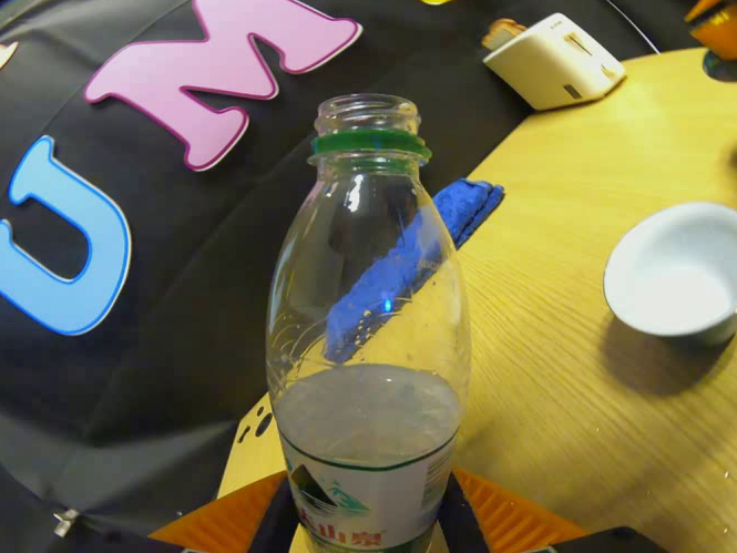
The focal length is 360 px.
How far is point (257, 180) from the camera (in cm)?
45.7
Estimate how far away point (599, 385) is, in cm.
17.8
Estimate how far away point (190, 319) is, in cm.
52.6
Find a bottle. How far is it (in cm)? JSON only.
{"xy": [366, 319], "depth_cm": 8.4}
